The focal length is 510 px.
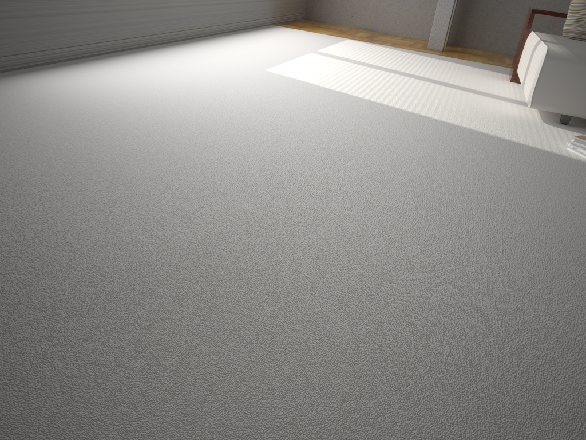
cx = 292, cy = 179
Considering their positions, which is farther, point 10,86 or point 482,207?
point 10,86

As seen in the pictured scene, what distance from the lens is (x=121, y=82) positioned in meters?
3.21

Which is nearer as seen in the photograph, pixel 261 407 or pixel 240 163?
pixel 261 407

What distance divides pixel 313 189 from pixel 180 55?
2.60 meters

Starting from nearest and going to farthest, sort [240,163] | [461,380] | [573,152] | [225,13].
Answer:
[461,380], [240,163], [573,152], [225,13]

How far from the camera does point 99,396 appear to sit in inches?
40.5

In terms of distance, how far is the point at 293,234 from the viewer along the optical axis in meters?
1.74

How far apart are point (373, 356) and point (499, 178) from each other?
1.58m

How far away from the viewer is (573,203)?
233 centimetres

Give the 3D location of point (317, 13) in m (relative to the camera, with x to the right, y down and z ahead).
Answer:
(0.39, -2.62, 7.98)

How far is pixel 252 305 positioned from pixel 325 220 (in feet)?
1.92

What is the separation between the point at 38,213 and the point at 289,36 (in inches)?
191

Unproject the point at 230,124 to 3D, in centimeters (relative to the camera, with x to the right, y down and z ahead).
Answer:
(-34, -30, 274)

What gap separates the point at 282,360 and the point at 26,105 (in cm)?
210

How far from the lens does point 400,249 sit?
174cm

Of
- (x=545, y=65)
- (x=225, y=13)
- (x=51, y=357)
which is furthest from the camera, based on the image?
(x=225, y=13)

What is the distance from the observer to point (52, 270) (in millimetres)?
1382

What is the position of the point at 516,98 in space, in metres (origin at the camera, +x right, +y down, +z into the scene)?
(1.95, -0.71, 4.42)

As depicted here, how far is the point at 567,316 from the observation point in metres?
1.50

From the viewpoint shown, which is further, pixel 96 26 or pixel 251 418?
pixel 96 26

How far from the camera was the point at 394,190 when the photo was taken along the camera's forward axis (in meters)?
2.20

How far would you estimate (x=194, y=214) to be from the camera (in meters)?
1.77

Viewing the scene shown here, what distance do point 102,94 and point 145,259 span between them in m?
1.75
